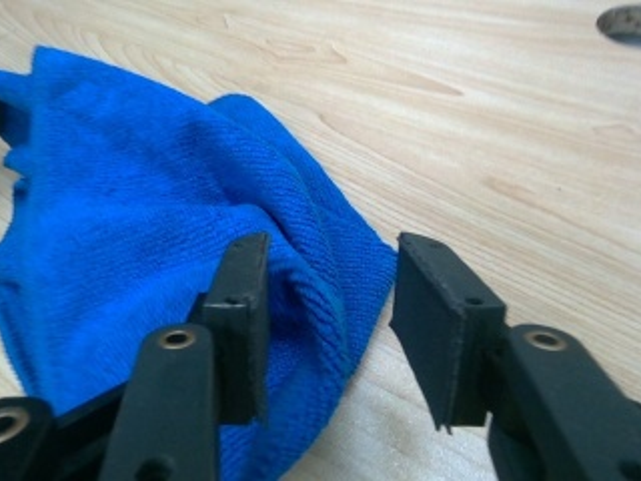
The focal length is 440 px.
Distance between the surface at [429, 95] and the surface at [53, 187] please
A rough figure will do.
Approx. 7 in

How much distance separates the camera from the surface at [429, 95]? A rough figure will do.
Approx. 9 in

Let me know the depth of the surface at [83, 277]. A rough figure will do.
Approx. 6 in

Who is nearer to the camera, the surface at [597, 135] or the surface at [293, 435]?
The surface at [293, 435]

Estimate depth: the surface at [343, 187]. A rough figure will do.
Approx. 8 in

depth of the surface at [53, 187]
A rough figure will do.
Approx. 7 in

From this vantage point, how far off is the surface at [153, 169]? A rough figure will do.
Approx. 7 in

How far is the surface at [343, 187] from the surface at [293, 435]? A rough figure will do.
Approx. 5 in

